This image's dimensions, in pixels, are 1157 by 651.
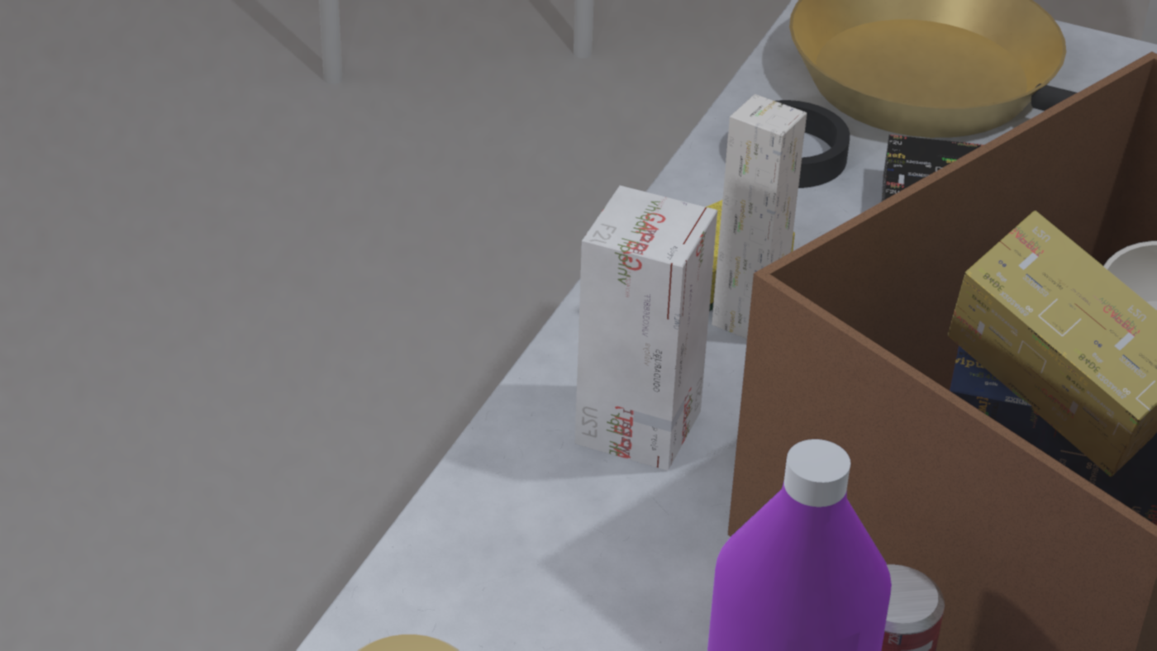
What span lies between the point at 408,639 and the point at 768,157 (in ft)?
1.403

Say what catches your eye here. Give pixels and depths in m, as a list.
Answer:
- pan [930, 61]: 1.862 m

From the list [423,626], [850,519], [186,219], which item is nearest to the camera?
[850,519]

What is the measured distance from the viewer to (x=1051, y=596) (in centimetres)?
117.1

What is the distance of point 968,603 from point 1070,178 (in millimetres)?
374

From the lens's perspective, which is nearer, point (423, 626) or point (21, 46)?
point (423, 626)

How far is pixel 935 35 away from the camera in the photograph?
189.7cm

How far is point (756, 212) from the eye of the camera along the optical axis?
1.483m

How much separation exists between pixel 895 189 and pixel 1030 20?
1.041 ft

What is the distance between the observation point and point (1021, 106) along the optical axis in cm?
177.1

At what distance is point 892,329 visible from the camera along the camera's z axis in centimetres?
139.5

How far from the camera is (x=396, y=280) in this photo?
8.921 ft

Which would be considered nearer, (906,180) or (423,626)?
(423,626)

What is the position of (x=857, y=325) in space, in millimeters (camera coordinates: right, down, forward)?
(182, 0, 1361)

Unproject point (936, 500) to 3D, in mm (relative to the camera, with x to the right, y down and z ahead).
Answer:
(208, 101, 1213)

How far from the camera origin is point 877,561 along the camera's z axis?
1028 millimetres

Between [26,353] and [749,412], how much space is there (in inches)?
58.79

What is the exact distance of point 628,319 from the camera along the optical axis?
1373 millimetres
